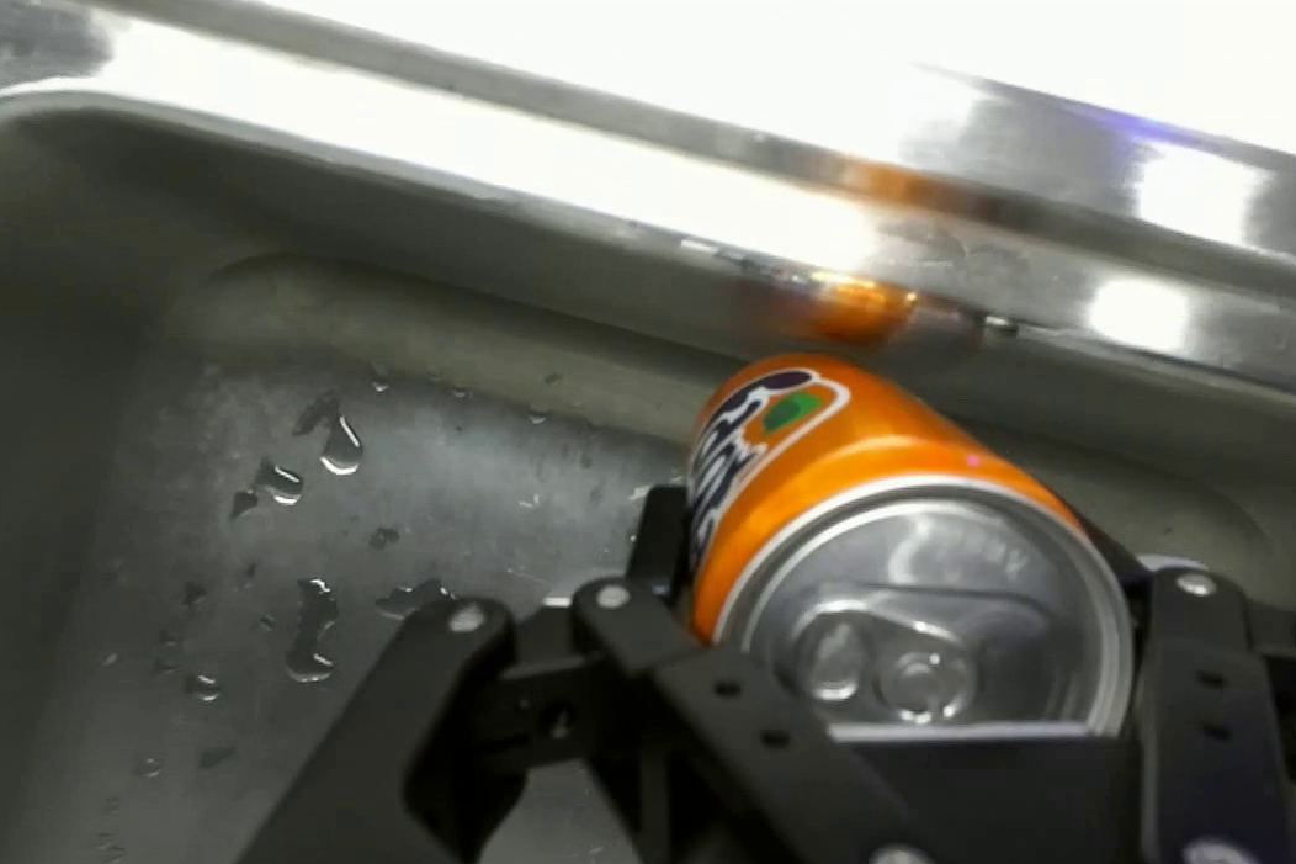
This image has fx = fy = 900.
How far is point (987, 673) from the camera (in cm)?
12.9
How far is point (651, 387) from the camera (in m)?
0.28
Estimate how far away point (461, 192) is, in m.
0.17
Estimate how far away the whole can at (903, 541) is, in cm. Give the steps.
Physical size ≈ 6.0 cm
Edges: (690, 535), (1094, 548)
Apparent size = sqrt((1094 - 690)^2 + (548 - 535)^2) = 404 px
Depth = focal length * physical size / apparent size = 900 * 6.0 / 404 = 13.4 cm
